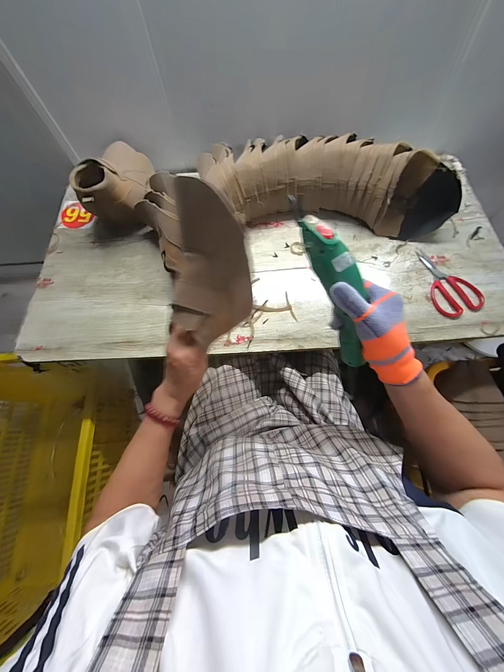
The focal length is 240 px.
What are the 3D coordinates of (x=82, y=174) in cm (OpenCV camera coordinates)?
(-39.1, -37.1, 54.3)

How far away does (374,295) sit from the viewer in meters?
0.29

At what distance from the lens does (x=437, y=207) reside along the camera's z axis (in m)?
0.57

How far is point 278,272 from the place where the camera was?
60.9 cm

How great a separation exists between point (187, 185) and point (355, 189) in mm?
488

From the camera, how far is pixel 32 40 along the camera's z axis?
506 millimetres

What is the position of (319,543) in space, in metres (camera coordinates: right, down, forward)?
(0.054, 0.164, 0.186)

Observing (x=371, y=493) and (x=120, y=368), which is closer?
(x=371, y=493)

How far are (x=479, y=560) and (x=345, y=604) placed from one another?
119 mm

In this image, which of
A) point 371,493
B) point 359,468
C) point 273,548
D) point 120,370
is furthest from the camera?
point 120,370

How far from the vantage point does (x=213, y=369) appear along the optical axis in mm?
545

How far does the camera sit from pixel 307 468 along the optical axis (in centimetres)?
25.7

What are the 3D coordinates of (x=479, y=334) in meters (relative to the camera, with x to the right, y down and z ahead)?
(0.512, -0.004, 0.532)

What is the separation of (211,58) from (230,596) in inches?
38.76

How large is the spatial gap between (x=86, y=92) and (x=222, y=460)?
0.90 metres

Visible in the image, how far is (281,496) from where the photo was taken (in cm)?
21.0

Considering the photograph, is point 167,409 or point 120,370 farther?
point 120,370

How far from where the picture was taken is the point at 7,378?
898mm

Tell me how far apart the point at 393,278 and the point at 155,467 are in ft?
2.15

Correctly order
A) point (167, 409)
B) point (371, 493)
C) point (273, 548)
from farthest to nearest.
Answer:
point (167, 409) → point (371, 493) → point (273, 548)

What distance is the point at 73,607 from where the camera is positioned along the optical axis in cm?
16.1

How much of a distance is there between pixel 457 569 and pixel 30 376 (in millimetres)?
1311

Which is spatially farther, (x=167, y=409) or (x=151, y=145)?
(x=151, y=145)
